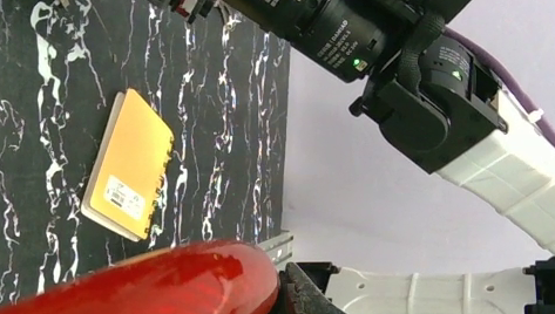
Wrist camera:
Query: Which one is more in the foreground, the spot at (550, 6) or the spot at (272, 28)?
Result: The spot at (272, 28).
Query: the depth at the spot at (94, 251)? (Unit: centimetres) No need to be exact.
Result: Around 38cm.
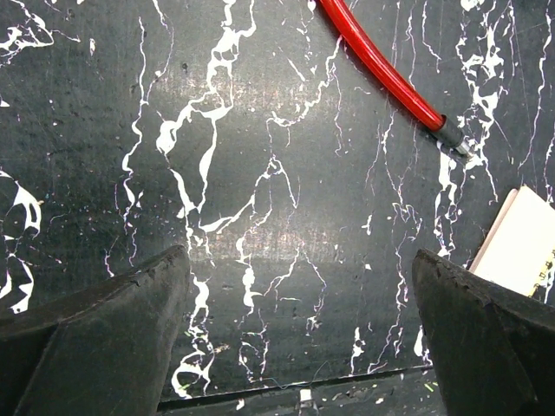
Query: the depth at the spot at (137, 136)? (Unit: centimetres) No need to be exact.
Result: Around 24cm.
